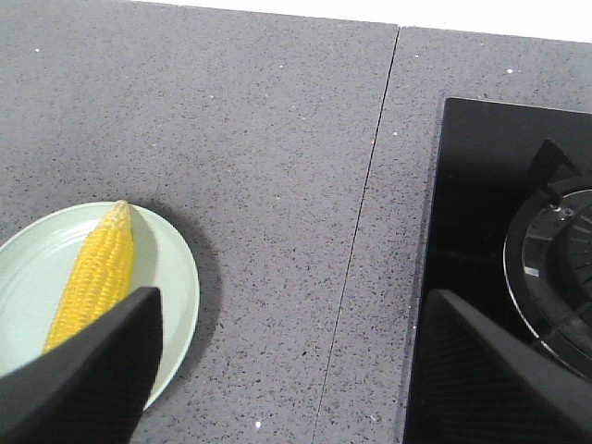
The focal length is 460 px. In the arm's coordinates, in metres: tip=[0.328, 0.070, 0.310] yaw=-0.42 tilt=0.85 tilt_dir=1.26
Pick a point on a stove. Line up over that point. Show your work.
Stove: pixel (509, 253)
Where the gripper would land: (326, 398)
Gap right in the picture: about 0.147 m
Gap up in the picture: about 0.107 m
Picture right, in the arm's axes = (cos(yaw), sin(yaw)) = (cos(-0.42), sin(-0.42)) = (0.913, -0.408)
Picture up, in the arm's axes = (-sin(yaw), cos(yaw)) = (0.408, 0.913)
Move = gap right * picture right + gap up * picture up = 0.147 * (0.913, -0.408) + 0.107 * (0.408, 0.913) = (0.178, 0.038) m
Goal = tip + move = (0.328, 0.070) + (0.178, 0.038) = (0.506, 0.108) m
Distance to move = sqrt(0.178^2 + 0.038^2) = 0.182 m
Lined up to begin with (within 0.02 m)? 0.182 >= 0.02, so no
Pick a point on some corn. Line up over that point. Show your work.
Corn: pixel (99, 279)
Where the gripper would land: (326, 398)
Gap right in the picture: about -0.168 m
Gap up in the picture: about 0.078 m
Picture right, in the arm's axes = (cos(yaw), sin(yaw)) = (cos(-0.42), sin(-0.42)) = (0.913, -0.408)
Picture up, in the arm's axes = (-sin(yaw), cos(yaw)) = (0.408, 0.913)
Move = gap right * picture right + gap up * picture up = -0.168 * (0.913, -0.408) + 0.078 * (0.408, 0.913) = (-0.122, 0.140) m
Goal = tip + move = (0.328, 0.070) + (-0.122, 0.140) = (0.206, 0.210) m
Distance to move = sqrt((-0.122)^2 + 0.140^2) = 0.186 m
Lined up to begin with (within 0.02 m)? 0.186 >= 0.02, so no
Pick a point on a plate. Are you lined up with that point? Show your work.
Plate: pixel (38, 256)
Where the gripper would land: (326, 398)
Gap right in the picture: about -0.249 m
Gap up in the picture: about 0.113 m
Picture right, in the arm's axes = (cos(yaw), sin(yaw)) = (cos(-0.42), sin(-0.42)) = (0.913, -0.408)
Picture up, in the arm's axes = (-sin(yaw), cos(yaw)) = (0.408, 0.913)
Move = gap right * picture right + gap up * picture up = -0.249 * (0.913, -0.408) + 0.113 * (0.408, 0.913) = (-0.181, 0.205) m
Goal = tip + move = (0.328, 0.070) + (-0.181, 0.205) = (0.147, 0.275) m
Distance to move = sqrt((-0.181)^2 + 0.205^2) = 0.273 m
Lined up (within 0.02 m)? 0.273 >= 0.02, so no
